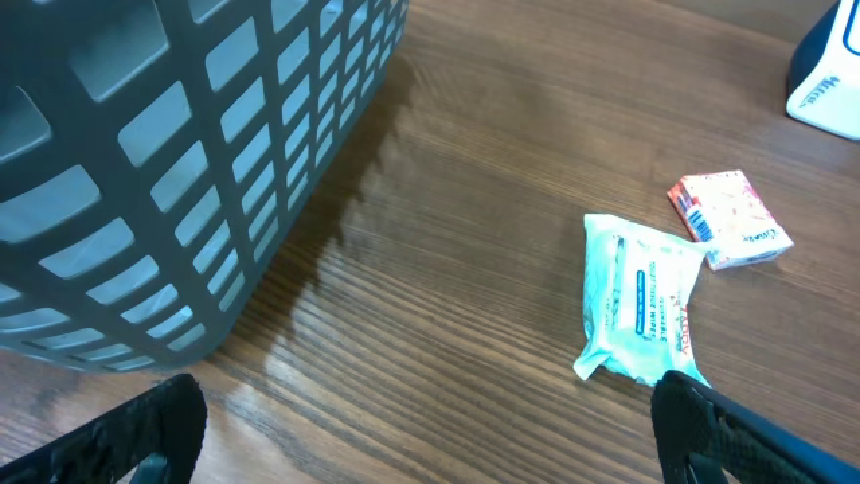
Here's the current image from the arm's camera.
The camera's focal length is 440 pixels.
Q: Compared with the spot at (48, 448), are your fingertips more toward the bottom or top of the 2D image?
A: The fingertips are closer to the top edge than the spot at (48, 448).
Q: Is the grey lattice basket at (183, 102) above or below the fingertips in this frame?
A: In the frame, the grey lattice basket at (183, 102) is above the fingertips.
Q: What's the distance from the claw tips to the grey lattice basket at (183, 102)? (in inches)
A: About 4.2 inches from the grey lattice basket at (183, 102).
